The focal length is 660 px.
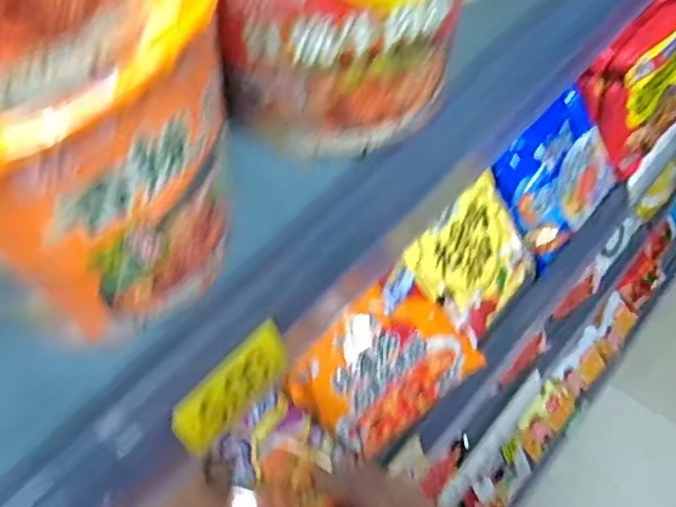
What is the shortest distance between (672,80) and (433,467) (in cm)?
53.7

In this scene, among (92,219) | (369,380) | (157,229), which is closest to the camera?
(92,219)

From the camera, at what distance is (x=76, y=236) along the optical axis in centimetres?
18.4

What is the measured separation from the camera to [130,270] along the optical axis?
0.684 feet

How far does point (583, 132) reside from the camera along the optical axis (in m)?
0.691

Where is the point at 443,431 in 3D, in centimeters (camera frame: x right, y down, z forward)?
(13.4, 22.6, 83.6)

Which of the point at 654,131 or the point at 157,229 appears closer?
the point at 157,229

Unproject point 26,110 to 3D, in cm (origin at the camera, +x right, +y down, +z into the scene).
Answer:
(-6.9, -3.2, 14.6)

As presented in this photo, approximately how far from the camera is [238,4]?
0.758 ft

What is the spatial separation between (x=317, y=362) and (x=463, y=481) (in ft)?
1.521

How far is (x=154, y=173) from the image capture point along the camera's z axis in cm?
18.8

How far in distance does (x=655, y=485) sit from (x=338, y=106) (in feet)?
5.245

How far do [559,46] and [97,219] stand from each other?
30.2 cm

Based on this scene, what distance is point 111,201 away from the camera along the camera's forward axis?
0.182m

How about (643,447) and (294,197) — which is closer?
(294,197)

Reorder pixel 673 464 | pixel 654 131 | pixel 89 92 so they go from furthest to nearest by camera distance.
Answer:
pixel 673 464 → pixel 654 131 → pixel 89 92

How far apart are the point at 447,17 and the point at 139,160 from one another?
0.467 ft

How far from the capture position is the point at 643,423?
157.7 centimetres

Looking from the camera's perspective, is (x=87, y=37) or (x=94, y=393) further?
(x=94, y=393)

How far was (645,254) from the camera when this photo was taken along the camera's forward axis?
1539mm

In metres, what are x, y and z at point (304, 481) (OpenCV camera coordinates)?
(-0.026, 0.177, 0.513)

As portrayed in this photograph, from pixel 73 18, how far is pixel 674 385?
1.694 meters

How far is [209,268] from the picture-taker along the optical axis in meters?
0.245
